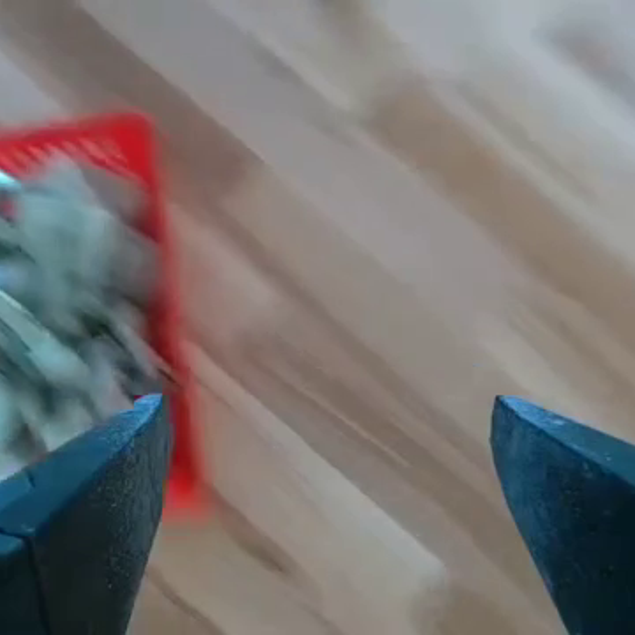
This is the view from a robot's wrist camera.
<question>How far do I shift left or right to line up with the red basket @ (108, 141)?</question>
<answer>Left 0.083 metres</answer>
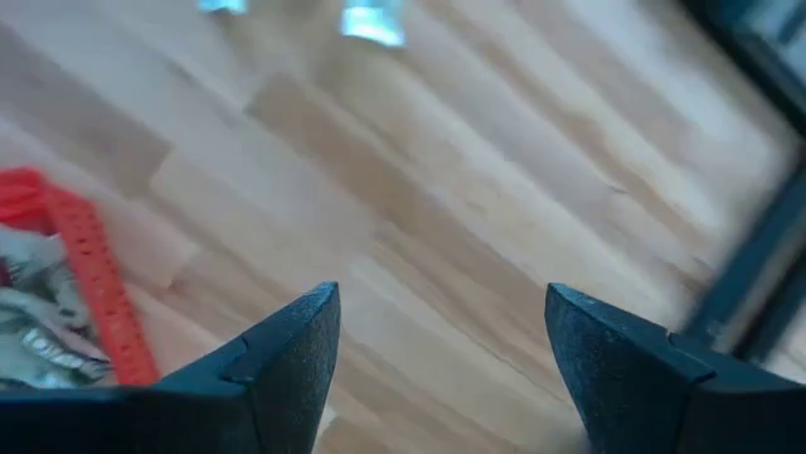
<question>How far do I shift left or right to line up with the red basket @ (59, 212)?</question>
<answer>Left 0.185 metres</answer>
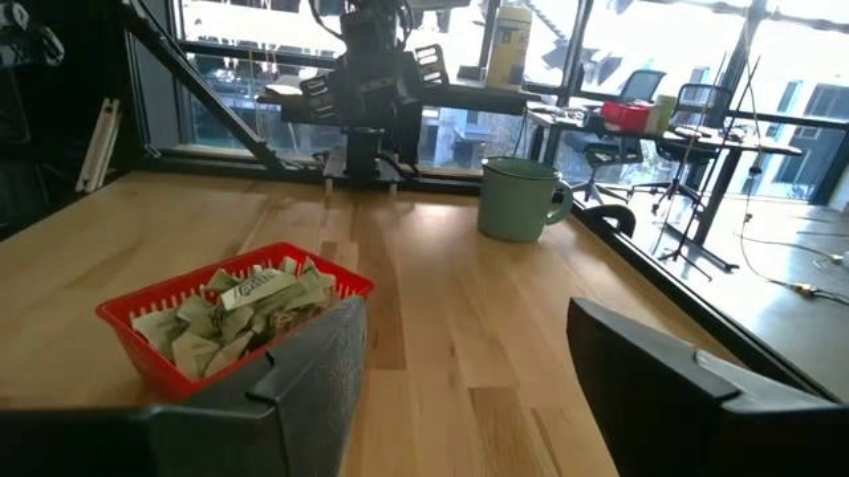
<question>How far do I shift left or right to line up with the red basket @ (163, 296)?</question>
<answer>Left 0.203 metres</answer>
